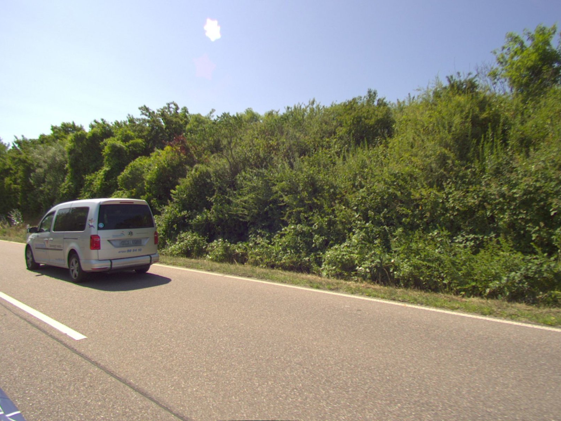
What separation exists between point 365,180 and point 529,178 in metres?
3.99

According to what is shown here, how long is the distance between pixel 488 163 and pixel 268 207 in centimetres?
638

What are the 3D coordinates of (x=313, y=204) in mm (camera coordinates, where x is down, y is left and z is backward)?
(-205, -1077, -11505)

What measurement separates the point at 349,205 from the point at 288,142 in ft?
12.9

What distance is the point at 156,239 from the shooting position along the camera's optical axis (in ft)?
20.0

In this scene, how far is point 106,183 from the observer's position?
23.2 meters

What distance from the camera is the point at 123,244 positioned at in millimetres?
6198

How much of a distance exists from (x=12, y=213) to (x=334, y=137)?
107 feet

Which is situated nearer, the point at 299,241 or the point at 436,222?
the point at 436,222

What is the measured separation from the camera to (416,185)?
379 inches

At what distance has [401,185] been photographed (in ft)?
32.3

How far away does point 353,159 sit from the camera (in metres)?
12.0

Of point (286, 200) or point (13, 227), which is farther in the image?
point (13, 227)

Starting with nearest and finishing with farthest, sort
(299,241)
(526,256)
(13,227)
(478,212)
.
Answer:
(526,256) < (478,212) < (299,241) < (13,227)

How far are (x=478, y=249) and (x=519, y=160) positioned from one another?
255 centimetres

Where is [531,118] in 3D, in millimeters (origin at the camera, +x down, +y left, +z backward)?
(-2583, -7238, -10529)

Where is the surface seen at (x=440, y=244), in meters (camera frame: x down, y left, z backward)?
(0.81, -3.93, -8.86)

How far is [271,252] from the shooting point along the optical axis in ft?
35.5

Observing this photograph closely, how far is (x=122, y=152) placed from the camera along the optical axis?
24319 millimetres

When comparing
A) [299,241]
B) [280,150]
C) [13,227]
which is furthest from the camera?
[13,227]

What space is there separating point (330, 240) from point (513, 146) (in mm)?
5365

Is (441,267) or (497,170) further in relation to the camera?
(497,170)

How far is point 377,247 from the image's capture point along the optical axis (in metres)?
9.14
